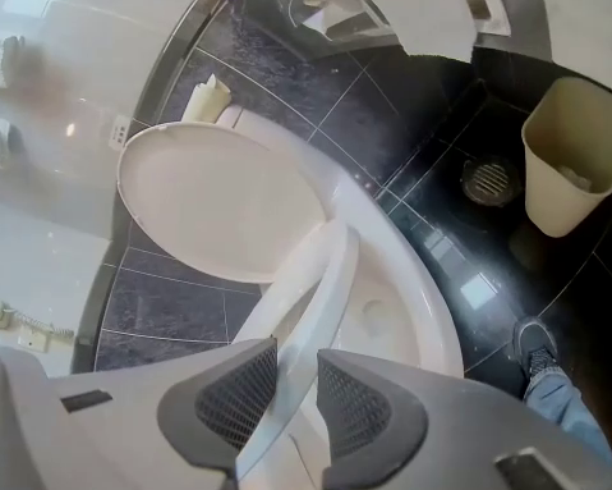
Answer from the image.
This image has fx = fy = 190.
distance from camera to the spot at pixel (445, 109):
59.6 cm
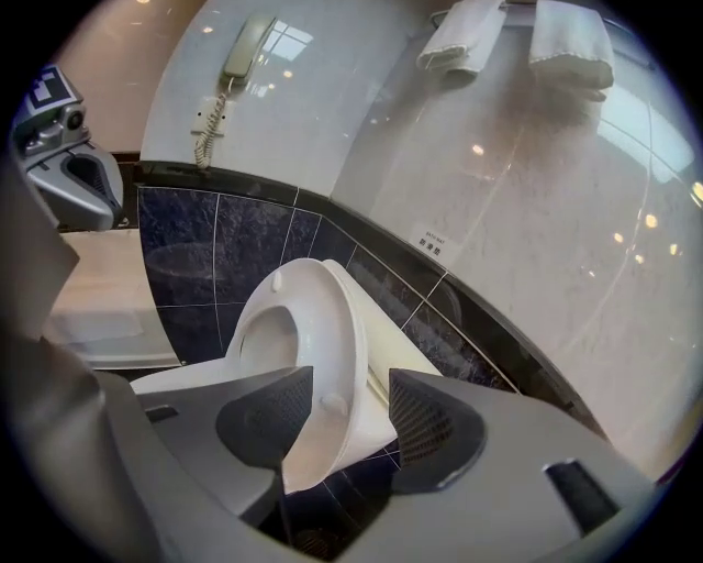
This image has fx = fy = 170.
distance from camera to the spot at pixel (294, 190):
45.7 cm
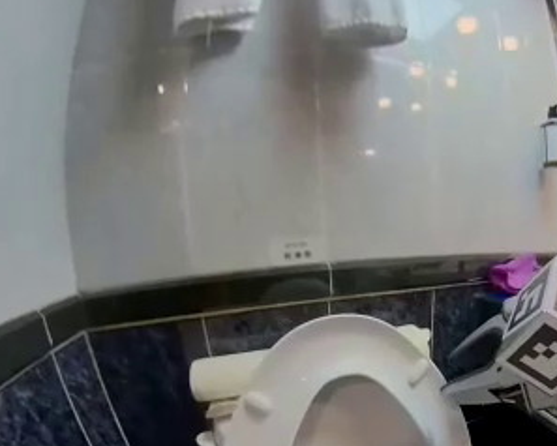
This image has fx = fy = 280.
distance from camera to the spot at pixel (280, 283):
50.4 cm
